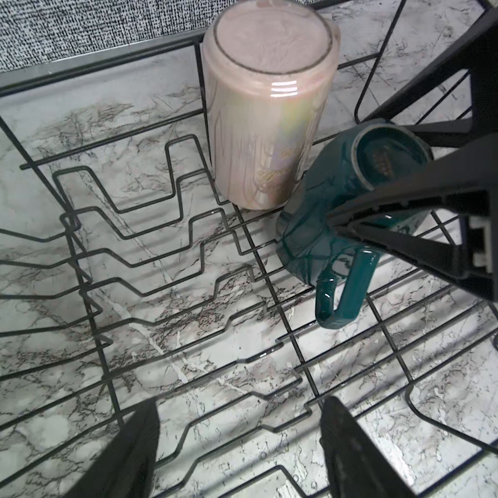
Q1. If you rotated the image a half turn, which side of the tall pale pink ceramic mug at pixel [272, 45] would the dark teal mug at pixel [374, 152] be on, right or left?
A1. left

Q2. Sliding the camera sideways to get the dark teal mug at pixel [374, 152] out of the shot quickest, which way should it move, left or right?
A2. left

